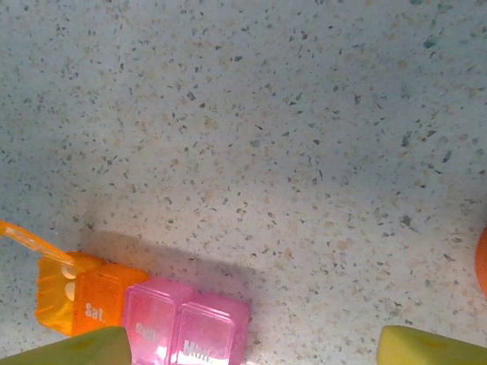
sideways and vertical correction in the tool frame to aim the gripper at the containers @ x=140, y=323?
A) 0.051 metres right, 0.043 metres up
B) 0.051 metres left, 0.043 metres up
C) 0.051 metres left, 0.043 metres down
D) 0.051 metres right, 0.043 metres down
C
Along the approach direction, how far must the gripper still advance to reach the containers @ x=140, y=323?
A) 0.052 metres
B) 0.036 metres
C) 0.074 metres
A
